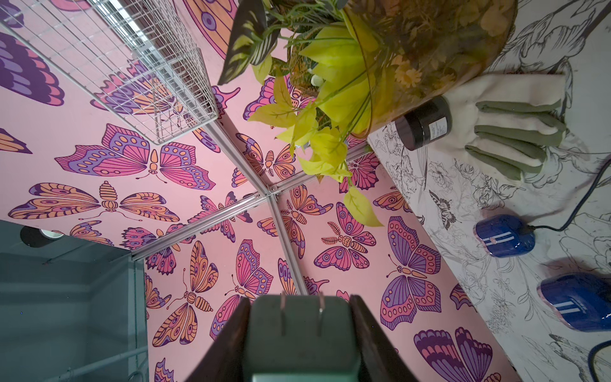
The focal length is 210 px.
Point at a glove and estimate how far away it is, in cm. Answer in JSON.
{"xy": [503, 125], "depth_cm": 26.0}
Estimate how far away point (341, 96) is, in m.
0.225
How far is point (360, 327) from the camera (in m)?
0.076
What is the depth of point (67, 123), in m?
0.392
